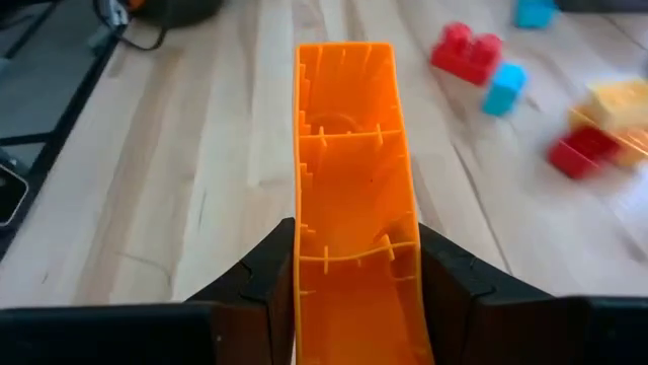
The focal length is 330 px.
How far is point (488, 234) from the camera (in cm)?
23.4
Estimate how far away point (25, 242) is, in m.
0.262
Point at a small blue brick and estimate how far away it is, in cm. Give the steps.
Position in the image: (509, 79)
Opposite edges: (492, 114), (516, 65)
Size in pixels = sqrt((516 - 492)^2 + (114 - 65)^2) = 55 px
Real size ≈ 4.5 cm
Distance = focal length * real size / size in pixels = 330 * 4.5 / 55 = 27.0 cm
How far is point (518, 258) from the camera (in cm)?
22.3
